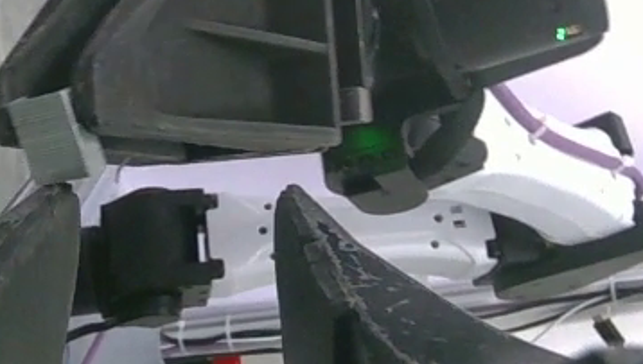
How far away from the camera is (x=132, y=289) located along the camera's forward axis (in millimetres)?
498

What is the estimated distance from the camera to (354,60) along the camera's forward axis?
20.6cm

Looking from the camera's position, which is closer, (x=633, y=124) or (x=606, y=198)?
(x=606, y=198)

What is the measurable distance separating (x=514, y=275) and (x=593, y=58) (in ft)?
1.074

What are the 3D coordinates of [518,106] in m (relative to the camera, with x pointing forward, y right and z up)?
(0.412, 0.098, 0.039)

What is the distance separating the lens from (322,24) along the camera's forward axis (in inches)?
7.50

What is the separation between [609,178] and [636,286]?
0.414 metres

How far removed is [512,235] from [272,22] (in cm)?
37.5

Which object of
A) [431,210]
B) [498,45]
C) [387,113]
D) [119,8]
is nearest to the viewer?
[119,8]

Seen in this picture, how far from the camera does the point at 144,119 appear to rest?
0.138 m

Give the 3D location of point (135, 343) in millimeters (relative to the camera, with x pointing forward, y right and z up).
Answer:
(792, -191, -165)

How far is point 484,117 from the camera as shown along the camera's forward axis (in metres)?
0.381

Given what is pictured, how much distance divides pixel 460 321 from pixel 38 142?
80mm

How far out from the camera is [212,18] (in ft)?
0.537

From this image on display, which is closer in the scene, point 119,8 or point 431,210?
point 119,8

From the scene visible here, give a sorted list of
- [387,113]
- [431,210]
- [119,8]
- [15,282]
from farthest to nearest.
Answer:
[431,210], [387,113], [119,8], [15,282]

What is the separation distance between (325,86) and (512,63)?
121 mm

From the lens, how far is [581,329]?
0.825 m

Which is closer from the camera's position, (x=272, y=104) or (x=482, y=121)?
(x=272, y=104)

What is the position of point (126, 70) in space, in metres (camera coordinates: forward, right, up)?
(0.134, -0.035, 0.020)

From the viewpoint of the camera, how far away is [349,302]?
8.9cm

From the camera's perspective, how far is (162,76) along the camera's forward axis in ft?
0.473
